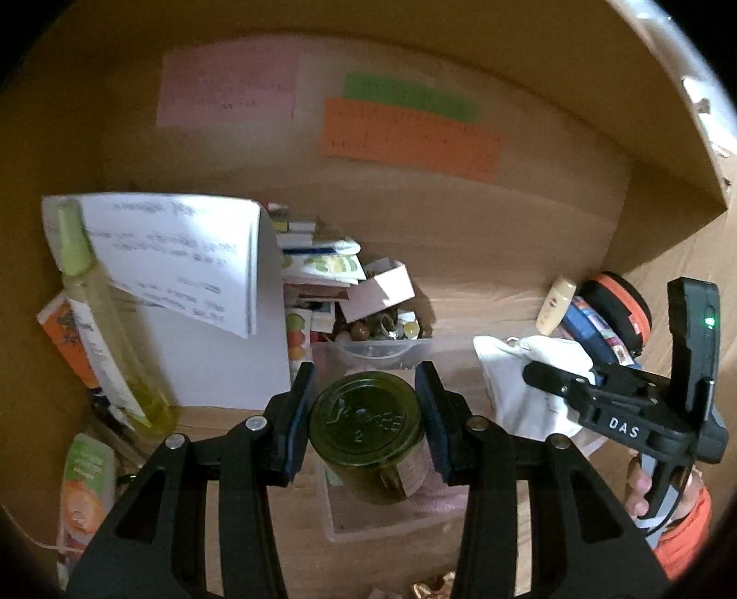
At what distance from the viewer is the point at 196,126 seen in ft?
0.666

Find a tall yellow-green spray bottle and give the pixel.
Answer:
(99, 322)

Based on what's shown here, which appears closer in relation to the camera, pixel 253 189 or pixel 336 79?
pixel 336 79

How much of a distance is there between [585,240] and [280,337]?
48.7 cm

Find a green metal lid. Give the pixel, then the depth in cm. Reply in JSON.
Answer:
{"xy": [366, 424], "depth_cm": 9.1}

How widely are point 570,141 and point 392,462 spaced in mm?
429

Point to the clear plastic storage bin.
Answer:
(369, 352)

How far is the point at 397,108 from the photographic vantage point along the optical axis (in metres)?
0.236

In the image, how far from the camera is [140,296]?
13.6 centimetres

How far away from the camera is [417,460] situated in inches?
3.59

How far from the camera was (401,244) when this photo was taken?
1.066 ft

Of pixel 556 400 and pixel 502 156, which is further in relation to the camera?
pixel 502 156

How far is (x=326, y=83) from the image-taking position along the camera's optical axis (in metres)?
0.211

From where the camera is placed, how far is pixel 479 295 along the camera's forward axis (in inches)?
15.42

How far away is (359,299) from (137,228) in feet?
0.653

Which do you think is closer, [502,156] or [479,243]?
[502,156]

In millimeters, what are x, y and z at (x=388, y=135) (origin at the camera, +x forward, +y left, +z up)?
(252, -21, 164)

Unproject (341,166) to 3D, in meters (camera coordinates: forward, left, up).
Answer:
(0.263, 0.027, 0.133)

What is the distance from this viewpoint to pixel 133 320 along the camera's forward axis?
0.564 ft

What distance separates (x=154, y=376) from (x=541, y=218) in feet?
1.641
